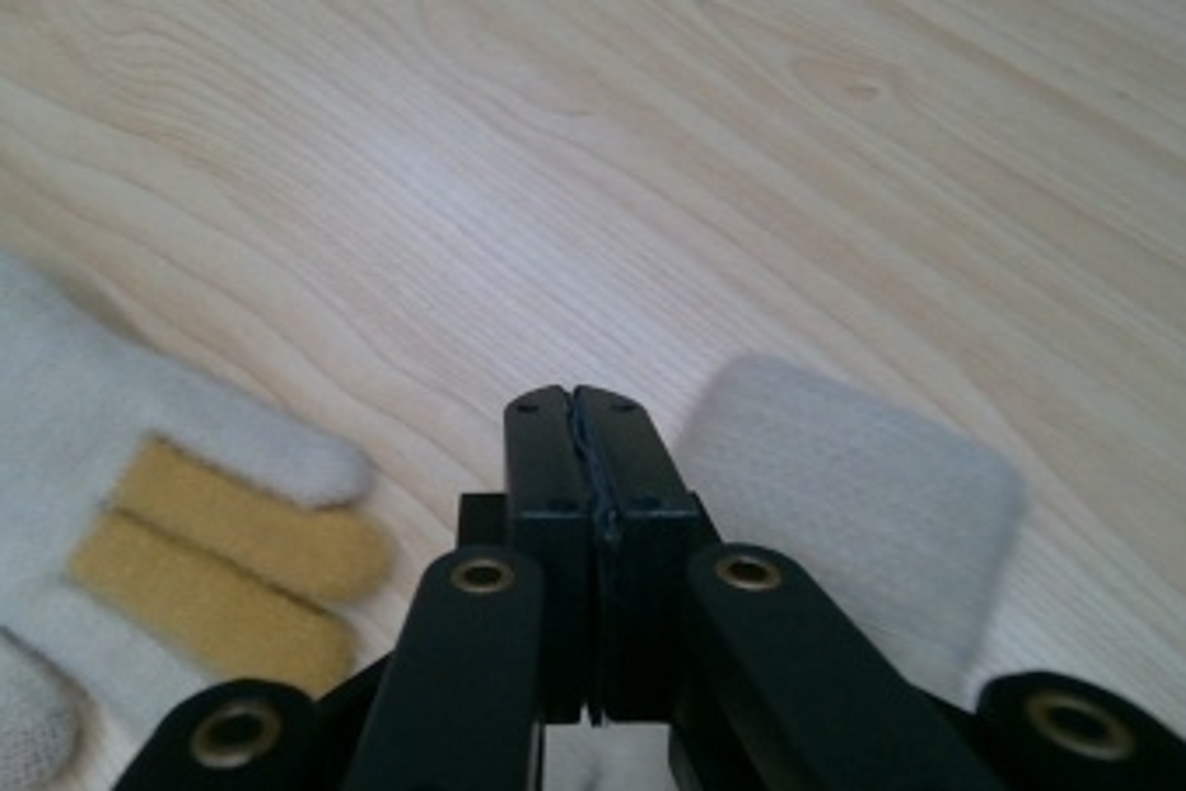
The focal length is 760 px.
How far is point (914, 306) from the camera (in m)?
0.203
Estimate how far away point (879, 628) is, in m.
0.172
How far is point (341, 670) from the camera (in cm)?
16.9
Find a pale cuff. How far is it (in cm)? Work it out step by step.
Pixel: (855, 491)
Opposite edges: (686, 432), (998, 588)
Span in the image = sqrt((998 - 686)^2 + (588 - 432)^2) = 349 px
Physical span: about 7.9 cm
Depth = focal length * physical span / span in the image = 760 * 7.9 / 349 = 17.2 cm
